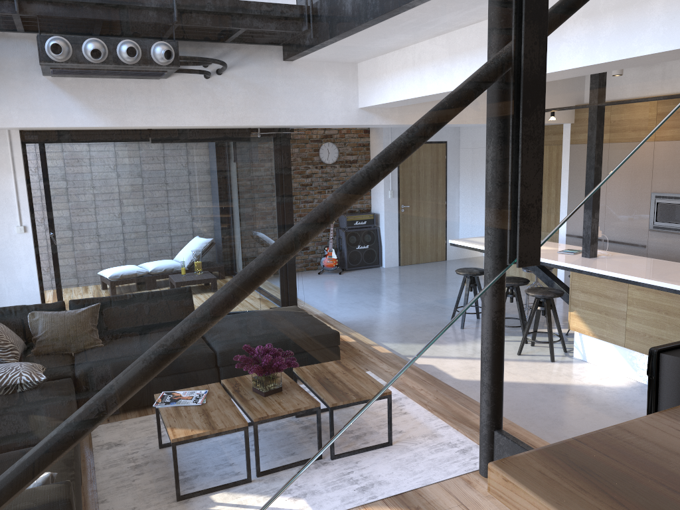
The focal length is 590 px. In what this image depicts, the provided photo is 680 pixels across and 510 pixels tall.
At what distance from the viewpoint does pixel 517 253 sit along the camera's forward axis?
57cm

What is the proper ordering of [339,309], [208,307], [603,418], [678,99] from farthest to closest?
[603,418] > [678,99] > [339,309] > [208,307]

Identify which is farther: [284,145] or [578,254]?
[578,254]

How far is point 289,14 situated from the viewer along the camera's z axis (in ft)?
1.46

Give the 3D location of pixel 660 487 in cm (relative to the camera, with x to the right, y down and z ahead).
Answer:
(26, 18, 48)

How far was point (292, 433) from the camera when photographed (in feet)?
1.64

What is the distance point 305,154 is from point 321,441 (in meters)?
0.25

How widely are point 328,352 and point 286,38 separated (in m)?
0.26

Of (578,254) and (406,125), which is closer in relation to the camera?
(406,125)

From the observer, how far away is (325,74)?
46 centimetres

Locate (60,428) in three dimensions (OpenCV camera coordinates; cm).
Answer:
(-20, 12, 42)

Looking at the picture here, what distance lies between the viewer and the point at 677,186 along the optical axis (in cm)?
624

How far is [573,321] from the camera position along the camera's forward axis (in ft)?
17.8

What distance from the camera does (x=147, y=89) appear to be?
1.35ft

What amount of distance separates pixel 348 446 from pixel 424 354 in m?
2.35

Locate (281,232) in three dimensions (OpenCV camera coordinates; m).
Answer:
(-0.05, -0.02, 0.47)

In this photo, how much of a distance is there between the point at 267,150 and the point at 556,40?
1.00 feet

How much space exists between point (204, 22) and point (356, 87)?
0.42 feet

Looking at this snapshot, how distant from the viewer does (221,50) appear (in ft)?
1.40

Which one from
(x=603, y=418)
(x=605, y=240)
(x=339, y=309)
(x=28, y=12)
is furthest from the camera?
(x=605, y=240)

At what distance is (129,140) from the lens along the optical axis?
0.41 m

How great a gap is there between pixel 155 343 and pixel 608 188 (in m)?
7.45

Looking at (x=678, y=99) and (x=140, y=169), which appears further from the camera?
(x=678, y=99)
